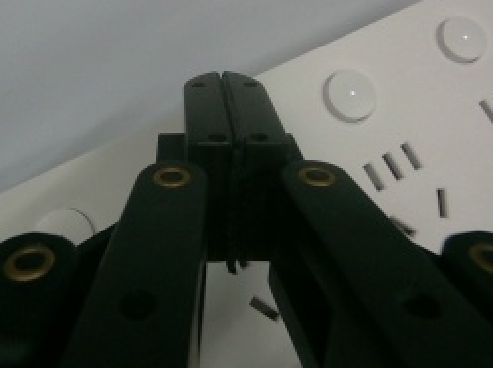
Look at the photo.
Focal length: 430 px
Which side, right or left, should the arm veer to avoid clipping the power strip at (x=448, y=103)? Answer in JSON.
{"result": "left"}
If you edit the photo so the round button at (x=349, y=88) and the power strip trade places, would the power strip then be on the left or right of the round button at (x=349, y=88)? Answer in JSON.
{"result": "left"}
